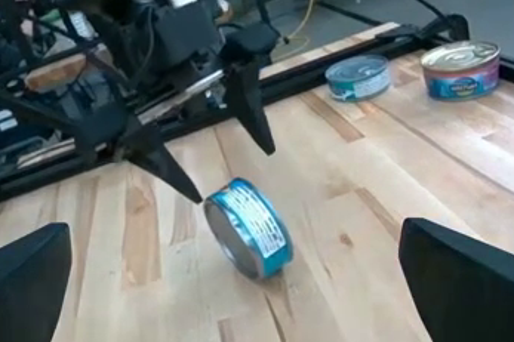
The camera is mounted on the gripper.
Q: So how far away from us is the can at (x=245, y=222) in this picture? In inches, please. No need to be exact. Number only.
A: 15
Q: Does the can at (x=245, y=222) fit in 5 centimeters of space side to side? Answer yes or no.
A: no
